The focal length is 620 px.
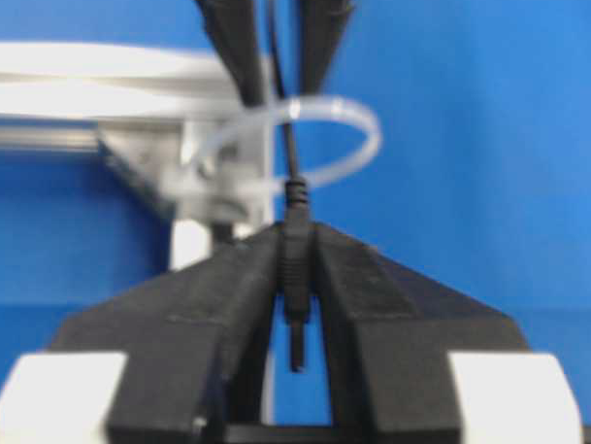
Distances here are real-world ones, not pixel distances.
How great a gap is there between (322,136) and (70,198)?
0.097 metres

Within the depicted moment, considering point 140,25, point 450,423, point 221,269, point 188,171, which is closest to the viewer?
point 450,423

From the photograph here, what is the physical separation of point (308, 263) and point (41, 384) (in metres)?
0.086

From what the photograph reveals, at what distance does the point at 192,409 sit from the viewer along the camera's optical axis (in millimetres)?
61

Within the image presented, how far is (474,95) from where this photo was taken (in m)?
0.261

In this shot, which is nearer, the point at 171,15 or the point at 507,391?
the point at 507,391

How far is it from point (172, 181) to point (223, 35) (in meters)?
0.054

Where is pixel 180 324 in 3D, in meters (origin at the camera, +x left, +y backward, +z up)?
(0.014, -0.075, -0.012)

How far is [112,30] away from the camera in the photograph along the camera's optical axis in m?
0.259

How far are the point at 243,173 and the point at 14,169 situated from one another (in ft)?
0.300

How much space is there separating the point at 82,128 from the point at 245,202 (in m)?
0.068

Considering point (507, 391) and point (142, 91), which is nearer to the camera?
point (507, 391)

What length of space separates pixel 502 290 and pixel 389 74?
0.337 feet

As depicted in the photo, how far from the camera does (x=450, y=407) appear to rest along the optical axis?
62 mm

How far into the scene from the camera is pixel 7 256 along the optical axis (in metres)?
0.206

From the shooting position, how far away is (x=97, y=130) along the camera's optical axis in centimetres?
20.7

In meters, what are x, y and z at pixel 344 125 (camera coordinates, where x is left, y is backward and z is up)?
(-0.019, -0.246, 0.038)

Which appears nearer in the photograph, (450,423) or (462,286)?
(450,423)

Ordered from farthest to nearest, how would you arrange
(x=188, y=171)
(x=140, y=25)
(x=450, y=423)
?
1. (x=140, y=25)
2. (x=188, y=171)
3. (x=450, y=423)

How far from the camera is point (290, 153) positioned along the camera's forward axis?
6.73 inches

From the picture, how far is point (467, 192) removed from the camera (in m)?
0.237

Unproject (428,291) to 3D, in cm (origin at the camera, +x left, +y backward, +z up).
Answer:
(-1.9, -8.9, -1.0)

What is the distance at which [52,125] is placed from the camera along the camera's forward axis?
20.8 centimetres
